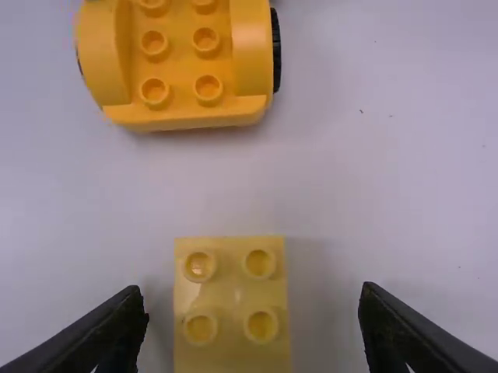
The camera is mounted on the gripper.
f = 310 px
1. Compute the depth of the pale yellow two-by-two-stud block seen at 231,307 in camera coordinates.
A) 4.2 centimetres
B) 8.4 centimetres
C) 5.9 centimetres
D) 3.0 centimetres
B) 8.4 centimetres
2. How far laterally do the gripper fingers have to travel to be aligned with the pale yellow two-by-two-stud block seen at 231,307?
Left by 0.6 centimetres.
